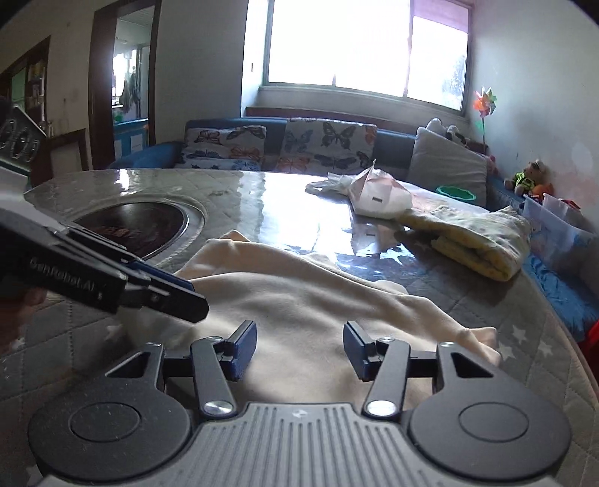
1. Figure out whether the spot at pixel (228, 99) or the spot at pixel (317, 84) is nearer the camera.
the spot at pixel (228, 99)
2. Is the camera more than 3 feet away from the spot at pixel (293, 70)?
yes
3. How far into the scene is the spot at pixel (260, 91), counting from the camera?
7.5 feet
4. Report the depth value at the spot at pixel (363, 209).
1.3 feet
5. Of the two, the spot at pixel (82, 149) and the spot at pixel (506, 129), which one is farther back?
the spot at pixel (82, 149)
